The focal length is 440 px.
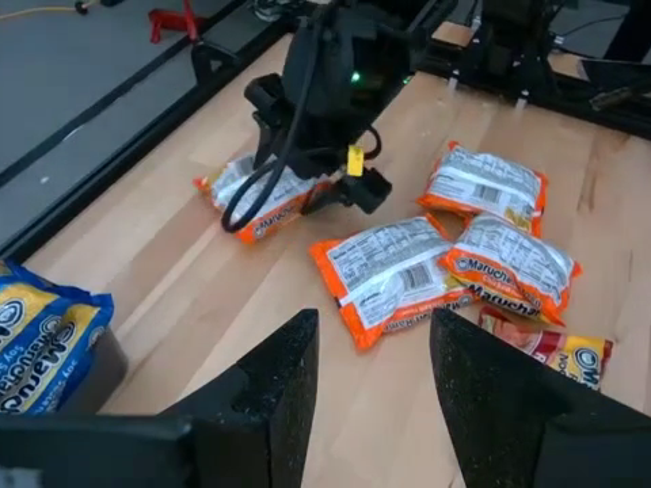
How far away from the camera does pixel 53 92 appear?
2.09m

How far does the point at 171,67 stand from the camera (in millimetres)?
2223

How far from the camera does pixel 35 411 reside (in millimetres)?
300

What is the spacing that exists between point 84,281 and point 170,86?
1908mm

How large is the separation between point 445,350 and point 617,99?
672 millimetres

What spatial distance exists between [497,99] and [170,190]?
0.49m

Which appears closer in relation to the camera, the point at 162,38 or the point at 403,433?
the point at 403,433

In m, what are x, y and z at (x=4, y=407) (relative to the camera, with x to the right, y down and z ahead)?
(-0.214, 0.109, 0.292)

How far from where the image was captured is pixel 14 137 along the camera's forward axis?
189.6 cm

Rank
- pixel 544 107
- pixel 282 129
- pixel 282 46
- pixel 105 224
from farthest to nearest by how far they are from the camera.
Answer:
pixel 282 46 → pixel 544 107 → pixel 105 224 → pixel 282 129

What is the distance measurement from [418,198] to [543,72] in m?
0.33

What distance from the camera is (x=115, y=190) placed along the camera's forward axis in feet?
1.78

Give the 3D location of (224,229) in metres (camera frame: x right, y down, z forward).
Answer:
(-0.116, -0.016, 0.506)

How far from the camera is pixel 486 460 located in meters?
0.07

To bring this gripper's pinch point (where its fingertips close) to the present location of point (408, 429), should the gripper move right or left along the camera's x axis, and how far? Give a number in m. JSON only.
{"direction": "right", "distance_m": 0.061}

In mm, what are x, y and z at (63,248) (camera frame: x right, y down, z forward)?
(-293, 5, 490)

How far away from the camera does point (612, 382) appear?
1.322 ft

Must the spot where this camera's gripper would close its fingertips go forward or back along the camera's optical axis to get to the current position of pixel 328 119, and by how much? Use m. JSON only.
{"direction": "forward", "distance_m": 0.268}

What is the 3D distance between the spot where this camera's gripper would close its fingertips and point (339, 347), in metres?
0.32

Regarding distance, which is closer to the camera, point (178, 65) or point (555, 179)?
point (555, 179)

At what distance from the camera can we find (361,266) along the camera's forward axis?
1.480ft

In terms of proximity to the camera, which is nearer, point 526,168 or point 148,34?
point 526,168

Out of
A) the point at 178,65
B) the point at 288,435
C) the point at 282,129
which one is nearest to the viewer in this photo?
the point at 288,435

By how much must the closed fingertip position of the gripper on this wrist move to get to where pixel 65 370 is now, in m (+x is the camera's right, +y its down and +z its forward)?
(-0.195, 0.069, 0.199)

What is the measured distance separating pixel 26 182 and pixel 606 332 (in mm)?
1985

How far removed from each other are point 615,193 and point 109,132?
1943 millimetres

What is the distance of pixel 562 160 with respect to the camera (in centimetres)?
58.5
